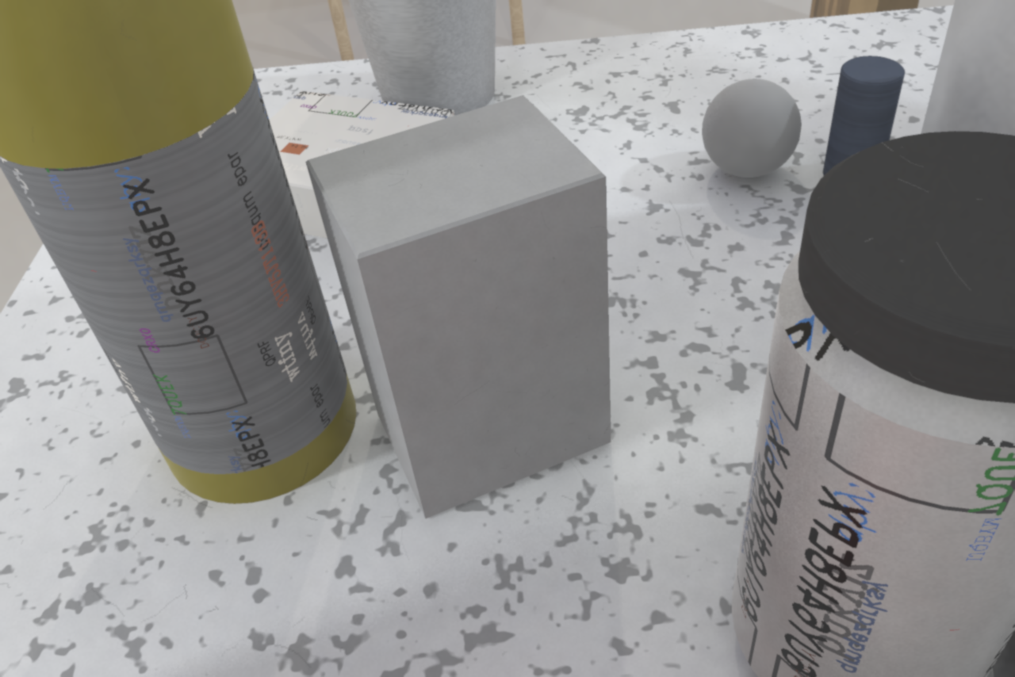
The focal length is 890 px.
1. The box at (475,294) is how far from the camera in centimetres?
21.8cm.
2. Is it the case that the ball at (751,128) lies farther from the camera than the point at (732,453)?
Yes.
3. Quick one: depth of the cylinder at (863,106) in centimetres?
33.9cm.
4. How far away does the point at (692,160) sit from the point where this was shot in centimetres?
39.1cm.
